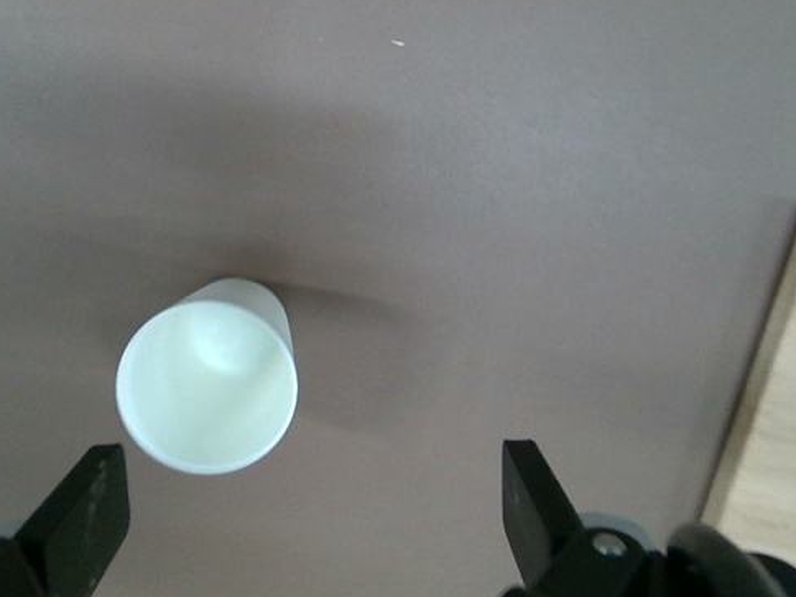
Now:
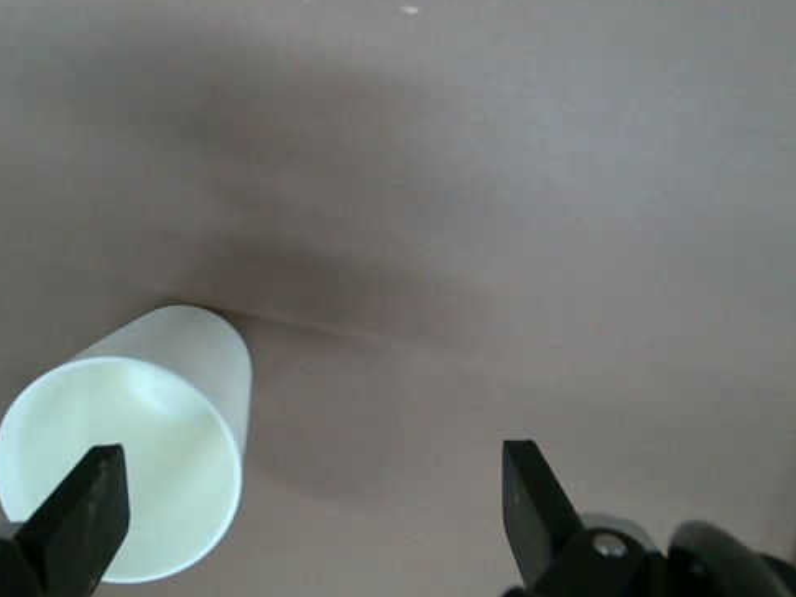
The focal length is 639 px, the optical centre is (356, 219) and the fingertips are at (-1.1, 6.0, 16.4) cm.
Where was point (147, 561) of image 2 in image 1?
[219, 459]
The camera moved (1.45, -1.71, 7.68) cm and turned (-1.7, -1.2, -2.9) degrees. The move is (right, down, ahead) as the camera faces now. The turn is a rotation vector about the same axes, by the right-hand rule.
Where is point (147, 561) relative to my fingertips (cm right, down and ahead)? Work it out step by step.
In image 1: (219, 459)
Lens distortion: small
Corrected for the turn = (219, 459) rotated by (1.7, 1.2, 2.9) degrees = (223, 430)
Disparity in y = 430 − 561 = -131 px
Pixels from centre = 430 − 219 = 211 px
Depth = (focal length × move down − pixels from centre × move ahead) ÷ disparity = (639 × (-1.71) − 211 × 7.68) ÷ (-131) = (-1092.69 − 1620.48) ÷ (-131) = -2713.17 ÷ (-131) = 20.7 cm
Right of the camera = (x − centre x) × depth ÷ focal length = (147 − 356) × 20.7 ÷ 639 = -6.8 cm
Down from the camera = (y − centre y) × depth ÷ focal length = (561 − 219) × 20.7 ÷ 639 = 11.1 cm
From the fingertips = (right, down, depth) − fingertips = (-6.8, 11.1, 20.7) − (-1.1, 6.0, 16.4) = (-5.7, 5.1, 4.3) cm
Between the fingers? no
